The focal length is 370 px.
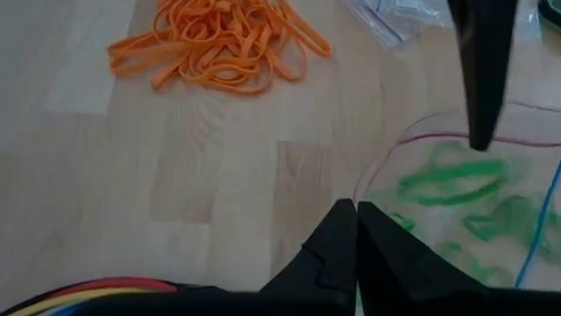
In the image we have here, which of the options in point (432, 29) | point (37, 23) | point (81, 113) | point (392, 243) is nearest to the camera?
point (392, 243)

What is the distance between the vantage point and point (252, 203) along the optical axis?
0.274 metres

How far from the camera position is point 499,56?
0.349ft

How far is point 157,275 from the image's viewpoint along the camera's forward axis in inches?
9.88

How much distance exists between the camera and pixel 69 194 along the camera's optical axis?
266 millimetres

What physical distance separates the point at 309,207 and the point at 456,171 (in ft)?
0.420

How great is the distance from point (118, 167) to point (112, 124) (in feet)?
0.114

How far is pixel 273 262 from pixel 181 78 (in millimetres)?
161

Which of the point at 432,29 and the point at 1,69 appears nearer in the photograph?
the point at 1,69

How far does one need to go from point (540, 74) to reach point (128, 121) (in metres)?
0.376

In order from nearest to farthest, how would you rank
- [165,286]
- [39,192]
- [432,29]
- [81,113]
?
[165,286], [39,192], [81,113], [432,29]

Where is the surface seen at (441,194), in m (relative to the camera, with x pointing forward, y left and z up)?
(0.288, -0.129, -0.029)

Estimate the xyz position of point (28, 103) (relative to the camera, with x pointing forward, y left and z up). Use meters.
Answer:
(0.287, 0.182, 0.039)

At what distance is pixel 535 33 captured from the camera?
0.360 m

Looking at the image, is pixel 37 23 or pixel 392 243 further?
pixel 37 23

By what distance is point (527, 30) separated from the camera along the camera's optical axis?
0.360m

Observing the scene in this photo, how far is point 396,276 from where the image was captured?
0.062 m

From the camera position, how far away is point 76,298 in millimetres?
232

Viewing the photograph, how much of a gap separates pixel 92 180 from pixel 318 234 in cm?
23.4

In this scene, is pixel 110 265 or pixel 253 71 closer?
pixel 110 265

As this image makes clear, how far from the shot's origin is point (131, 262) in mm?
253

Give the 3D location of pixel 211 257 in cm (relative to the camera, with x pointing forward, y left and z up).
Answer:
(25.8, 4.6, -6.7)

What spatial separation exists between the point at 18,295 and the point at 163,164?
115 millimetres
